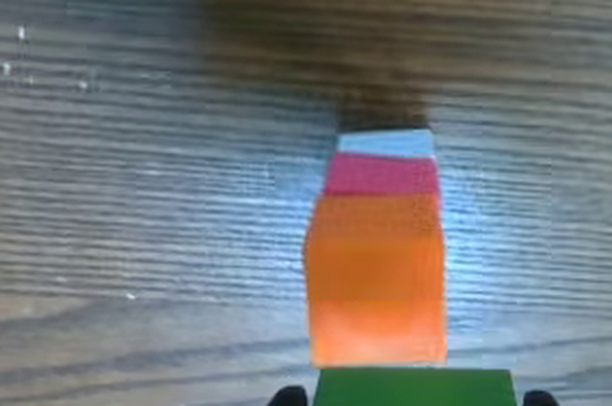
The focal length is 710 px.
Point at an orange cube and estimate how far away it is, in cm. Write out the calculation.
Position in the image: (377, 249)
Edges: (308, 282), (444, 277)
Size in pixels = √((444 − 308)² + (282 − 277)²) = 136 px
Physical size ≈ 2.5 cm
Depth = focal length × physical size ÷ size in pixels = 710 × 2.5 ÷ 136 = 13.1 cm
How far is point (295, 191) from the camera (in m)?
0.205
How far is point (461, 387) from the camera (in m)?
0.093
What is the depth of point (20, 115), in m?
0.195
